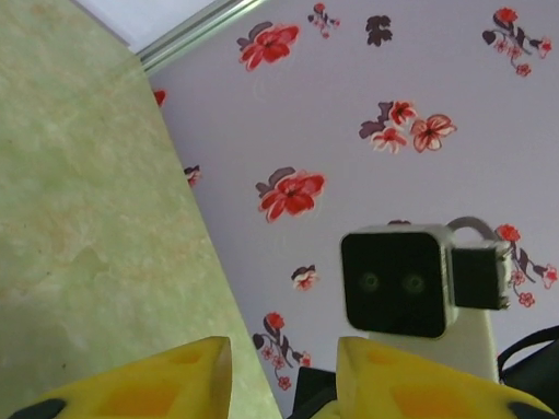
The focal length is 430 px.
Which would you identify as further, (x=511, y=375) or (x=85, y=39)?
(x=85, y=39)

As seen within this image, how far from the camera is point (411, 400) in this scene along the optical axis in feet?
0.236

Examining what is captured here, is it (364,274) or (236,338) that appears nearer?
(364,274)

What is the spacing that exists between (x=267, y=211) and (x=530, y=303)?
0.409m

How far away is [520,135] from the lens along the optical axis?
0.631 m

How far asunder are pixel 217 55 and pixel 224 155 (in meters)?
0.196

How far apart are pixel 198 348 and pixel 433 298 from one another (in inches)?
4.22

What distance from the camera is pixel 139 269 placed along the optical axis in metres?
0.450

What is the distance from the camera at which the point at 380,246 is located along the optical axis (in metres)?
0.171

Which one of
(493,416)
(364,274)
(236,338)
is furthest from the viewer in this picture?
(236,338)

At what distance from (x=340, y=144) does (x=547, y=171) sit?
0.998 feet

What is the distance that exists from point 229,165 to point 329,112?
7.72 inches

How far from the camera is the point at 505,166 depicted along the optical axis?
0.631m

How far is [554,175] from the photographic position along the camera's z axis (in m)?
0.611

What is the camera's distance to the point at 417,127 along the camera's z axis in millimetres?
673

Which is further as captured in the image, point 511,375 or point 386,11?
point 386,11

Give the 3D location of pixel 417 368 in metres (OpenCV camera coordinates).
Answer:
(0.024, 0.028, 0.075)

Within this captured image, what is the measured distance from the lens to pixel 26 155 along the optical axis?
1.219 ft

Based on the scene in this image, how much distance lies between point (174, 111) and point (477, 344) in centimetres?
73.1

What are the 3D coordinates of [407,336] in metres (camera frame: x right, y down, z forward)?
(0.050, 0.050, 0.170)

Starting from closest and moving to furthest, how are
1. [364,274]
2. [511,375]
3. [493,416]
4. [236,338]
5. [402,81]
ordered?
[493,416] < [364,274] < [511,375] < [236,338] < [402,81]

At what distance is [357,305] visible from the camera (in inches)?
7.02

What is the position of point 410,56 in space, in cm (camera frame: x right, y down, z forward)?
(21.4, -25.0, 69.1)
